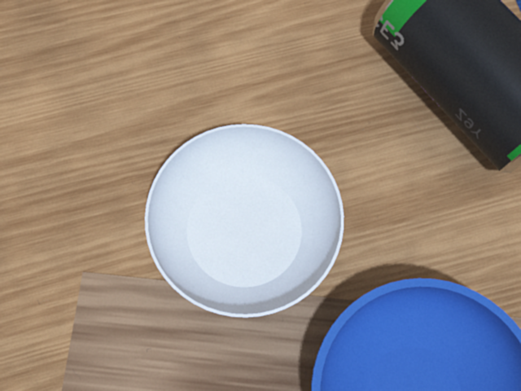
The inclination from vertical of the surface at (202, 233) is 90 degrees.
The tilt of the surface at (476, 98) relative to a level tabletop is 56 degrees.
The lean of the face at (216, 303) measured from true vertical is 31 degrees.
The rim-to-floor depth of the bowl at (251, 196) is 0.03 m.
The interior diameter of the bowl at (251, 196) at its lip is 0.11 m.
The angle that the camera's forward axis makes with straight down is 16 degrees.
